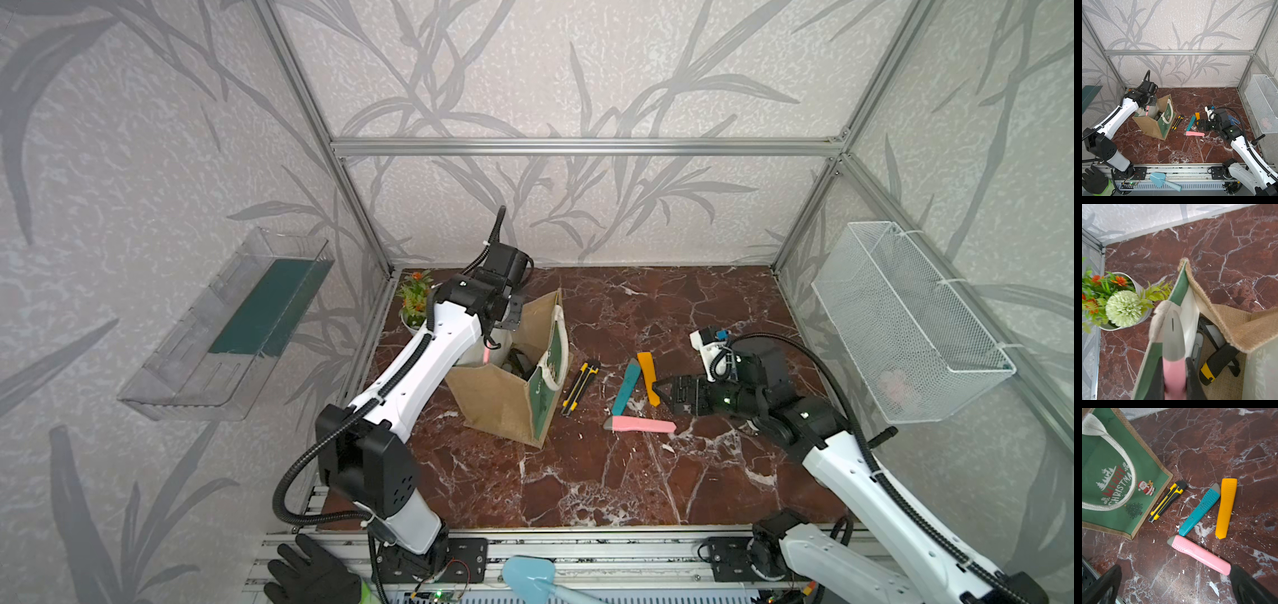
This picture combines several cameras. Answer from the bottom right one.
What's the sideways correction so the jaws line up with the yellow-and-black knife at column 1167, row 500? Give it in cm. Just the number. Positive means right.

-2.4

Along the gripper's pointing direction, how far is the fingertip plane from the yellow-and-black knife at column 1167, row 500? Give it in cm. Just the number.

24.6

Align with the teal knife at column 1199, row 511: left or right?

right

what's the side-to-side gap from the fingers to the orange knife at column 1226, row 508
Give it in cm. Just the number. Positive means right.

11.9

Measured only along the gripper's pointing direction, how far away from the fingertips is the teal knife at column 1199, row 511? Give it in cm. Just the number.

18.7

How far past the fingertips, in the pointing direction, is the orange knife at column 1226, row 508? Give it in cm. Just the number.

16.9

